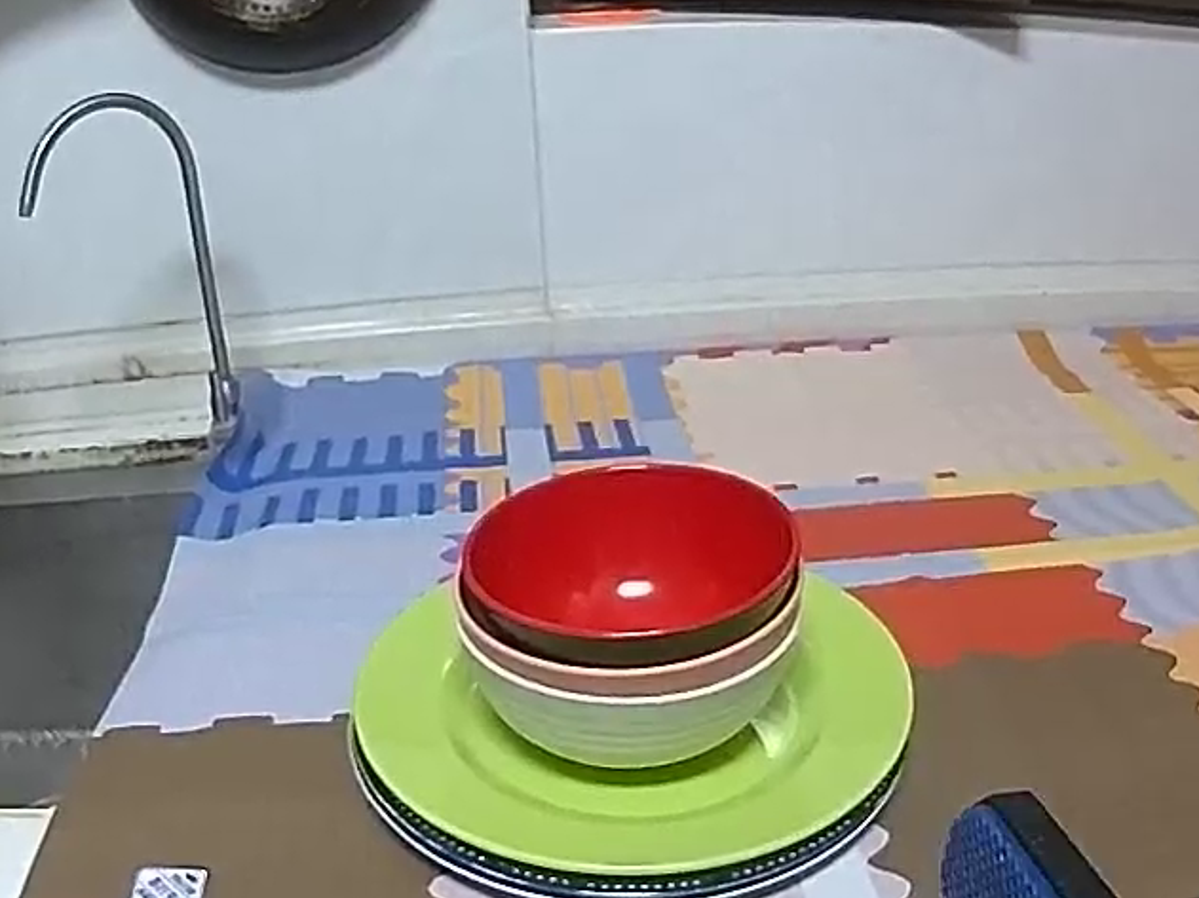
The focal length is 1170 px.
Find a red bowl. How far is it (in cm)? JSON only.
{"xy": [607, 561], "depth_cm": 43.5}
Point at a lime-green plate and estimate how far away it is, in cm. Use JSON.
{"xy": [829, 733], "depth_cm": 40.1}
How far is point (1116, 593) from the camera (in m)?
0.49
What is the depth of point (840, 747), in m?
0.39
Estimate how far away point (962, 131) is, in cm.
74.9
